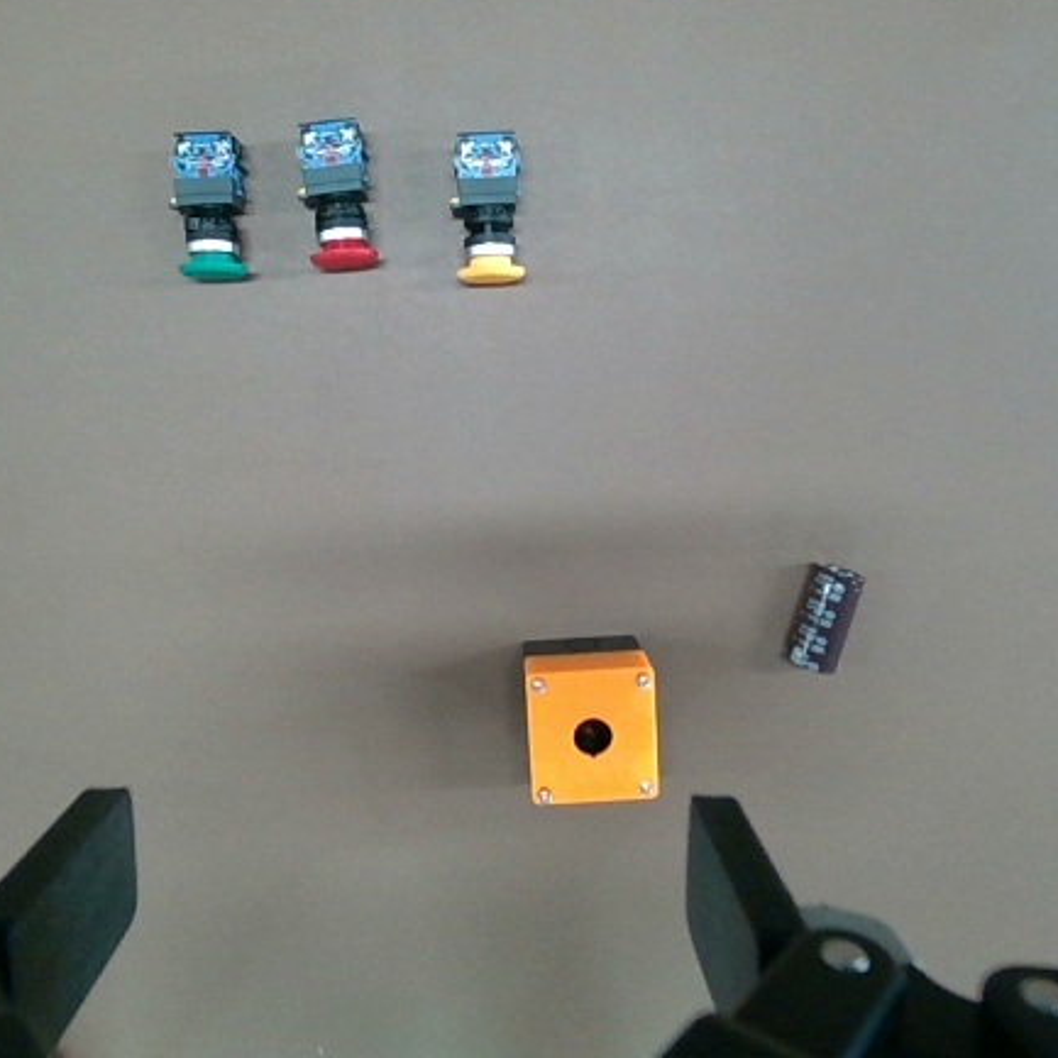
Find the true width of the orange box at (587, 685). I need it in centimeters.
7.1 centimeters, roughly.
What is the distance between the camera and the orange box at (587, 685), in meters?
About 0.527 meters from the camera.
